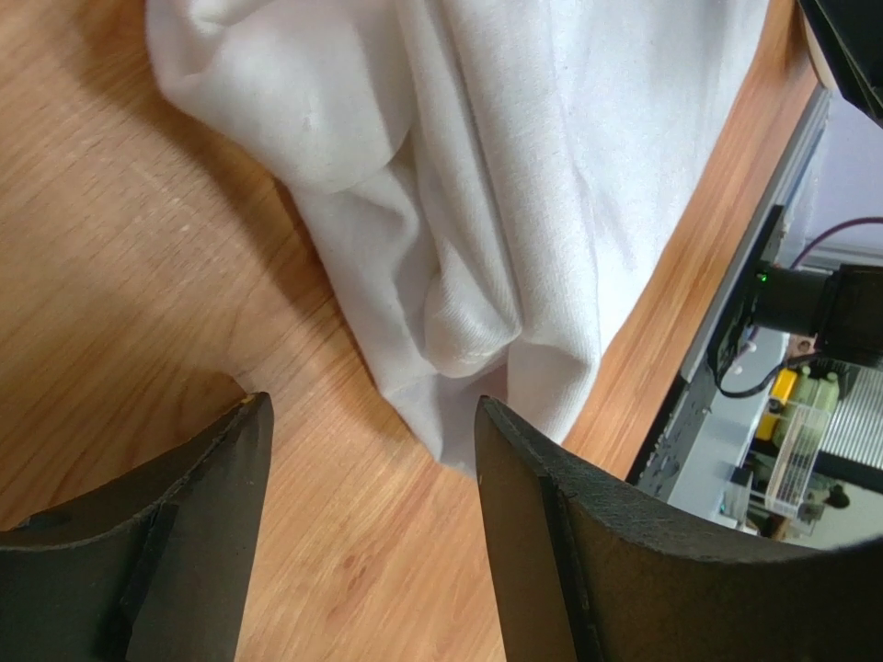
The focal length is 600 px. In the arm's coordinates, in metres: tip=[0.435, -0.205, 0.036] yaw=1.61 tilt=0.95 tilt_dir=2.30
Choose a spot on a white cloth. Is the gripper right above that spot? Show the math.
White cloth: pixel (484, 131)
Where the gripper would land: (307, 385)
Error right in the image: about -0.005 m, after correcting for the viewing angle (in raw pixels, the point is right of the landing spot)
Error up in the image: about 0.066 m
Image right, in the arm's axes = (cos(yaw), sin(yaw)) = (cos(1.61), sin(1.61)) = (-0.039, 0.999)
Image up, in the arm's axes = (-sin(yaw), cos(yaw)) = (-0.999, -0.039)
Move = error right * image right + error up * image up = -0.005 * (-0.039, 0.999) + 0.066 * (-0.999, -0.039) = (-0.066, -0.008) m
New position = tip + move = (0.435, -0.205) + (-0.066, -0.008) = (0.369, -0.213) m
Distance to move = sqrt((-0.066)^2 + (-0.008)^2) = 0.066 m
Lined up (within 0.02 m)? 0.066 >= 0.02, so no
